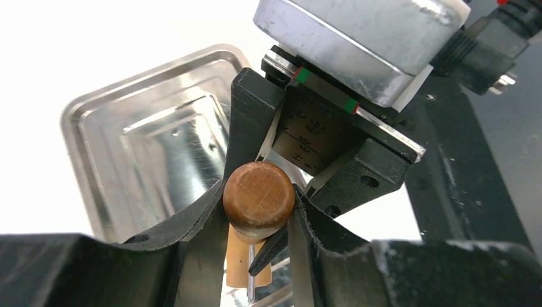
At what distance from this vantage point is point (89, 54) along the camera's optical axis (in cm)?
39.4

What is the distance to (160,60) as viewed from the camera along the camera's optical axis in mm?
396

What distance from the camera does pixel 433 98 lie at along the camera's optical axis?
1.294 feet

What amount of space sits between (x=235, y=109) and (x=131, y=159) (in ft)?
0.929

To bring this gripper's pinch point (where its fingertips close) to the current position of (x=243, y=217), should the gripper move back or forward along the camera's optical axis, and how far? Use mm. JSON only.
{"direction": "back", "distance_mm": 50}

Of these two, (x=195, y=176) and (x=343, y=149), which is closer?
(x=343, y=149)

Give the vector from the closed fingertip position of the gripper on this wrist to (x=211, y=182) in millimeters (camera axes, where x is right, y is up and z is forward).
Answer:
(-67, -15, 199)

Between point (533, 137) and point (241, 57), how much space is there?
0.425 m

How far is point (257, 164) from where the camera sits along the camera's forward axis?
0.106 metres

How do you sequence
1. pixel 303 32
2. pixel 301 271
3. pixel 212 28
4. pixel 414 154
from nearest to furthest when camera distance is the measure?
1. pixel 303 32
2. pixel 301 271
3. pixel 414 154
4. pixel 212 28

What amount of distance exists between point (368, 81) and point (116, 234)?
0.349 m

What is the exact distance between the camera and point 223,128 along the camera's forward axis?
370mm

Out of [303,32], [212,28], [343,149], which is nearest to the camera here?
[303,32]

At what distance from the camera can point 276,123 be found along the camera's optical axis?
13.8 cm

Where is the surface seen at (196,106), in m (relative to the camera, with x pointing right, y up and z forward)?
(-0.100, 0.069, 0.378)

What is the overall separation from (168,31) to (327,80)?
0.379m

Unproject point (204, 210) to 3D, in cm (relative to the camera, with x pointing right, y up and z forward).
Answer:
(-2.4, -2.0, 10.2)

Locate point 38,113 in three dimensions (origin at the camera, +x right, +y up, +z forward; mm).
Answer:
(-309, 58, 365)

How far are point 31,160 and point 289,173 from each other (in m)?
0.326

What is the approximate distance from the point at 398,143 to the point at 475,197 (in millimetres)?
331

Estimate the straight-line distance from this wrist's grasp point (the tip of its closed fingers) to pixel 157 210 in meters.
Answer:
0.232

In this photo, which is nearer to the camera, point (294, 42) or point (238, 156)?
point (294, 42)

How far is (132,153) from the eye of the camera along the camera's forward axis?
1.163 feet

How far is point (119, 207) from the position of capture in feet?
1.095

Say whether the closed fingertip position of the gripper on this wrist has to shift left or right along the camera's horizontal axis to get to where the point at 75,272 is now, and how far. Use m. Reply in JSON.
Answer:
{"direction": "left", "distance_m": 0.021}

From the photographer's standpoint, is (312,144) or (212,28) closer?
(312,144)

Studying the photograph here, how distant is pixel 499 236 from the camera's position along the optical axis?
1.113ft
